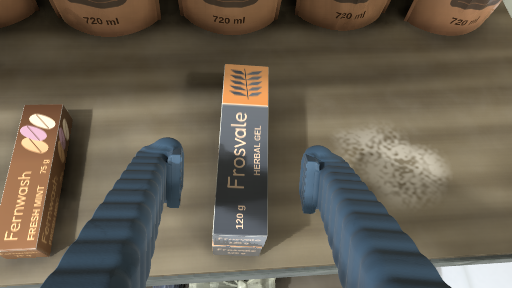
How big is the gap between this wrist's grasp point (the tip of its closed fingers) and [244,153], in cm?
4.5

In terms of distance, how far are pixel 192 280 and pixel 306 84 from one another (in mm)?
258

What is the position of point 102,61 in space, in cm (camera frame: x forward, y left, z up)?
(46.8, 18.4, 9.9)

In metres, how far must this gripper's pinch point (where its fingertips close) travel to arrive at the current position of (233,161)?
0.04

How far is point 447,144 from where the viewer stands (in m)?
0.45

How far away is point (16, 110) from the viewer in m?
0.43

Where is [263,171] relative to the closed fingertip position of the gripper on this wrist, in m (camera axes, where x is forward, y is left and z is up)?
(0.036, -0.017, -0.001)

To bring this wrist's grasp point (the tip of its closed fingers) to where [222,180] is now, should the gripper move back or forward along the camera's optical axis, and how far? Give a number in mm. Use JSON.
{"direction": "forward", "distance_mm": 29}

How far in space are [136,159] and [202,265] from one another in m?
0.16

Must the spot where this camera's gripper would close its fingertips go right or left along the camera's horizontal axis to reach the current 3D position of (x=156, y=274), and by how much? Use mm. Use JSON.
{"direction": "left", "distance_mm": 81}

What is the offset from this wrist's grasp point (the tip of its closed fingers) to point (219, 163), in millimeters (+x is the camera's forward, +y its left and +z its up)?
(36, 21, 6)

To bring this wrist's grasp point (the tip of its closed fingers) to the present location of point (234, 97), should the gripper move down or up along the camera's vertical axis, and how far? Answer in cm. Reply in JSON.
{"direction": "up", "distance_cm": 6.7}

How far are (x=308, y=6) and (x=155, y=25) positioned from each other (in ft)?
0.65

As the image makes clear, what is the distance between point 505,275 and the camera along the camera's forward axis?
850 mm

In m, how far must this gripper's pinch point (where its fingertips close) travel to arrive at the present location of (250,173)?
0.03

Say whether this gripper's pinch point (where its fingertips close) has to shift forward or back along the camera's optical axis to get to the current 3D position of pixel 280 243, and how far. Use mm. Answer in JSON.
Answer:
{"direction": "forward", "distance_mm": 80}

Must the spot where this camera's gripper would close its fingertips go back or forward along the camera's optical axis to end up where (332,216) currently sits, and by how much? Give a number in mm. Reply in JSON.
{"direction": "back", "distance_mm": 100}

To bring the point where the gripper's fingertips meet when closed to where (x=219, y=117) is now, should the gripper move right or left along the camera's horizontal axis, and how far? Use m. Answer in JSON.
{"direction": "left", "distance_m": 0.031}

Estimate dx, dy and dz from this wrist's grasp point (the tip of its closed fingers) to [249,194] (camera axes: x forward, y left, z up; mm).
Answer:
(25, -5, -19)

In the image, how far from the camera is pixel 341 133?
1.465 feet
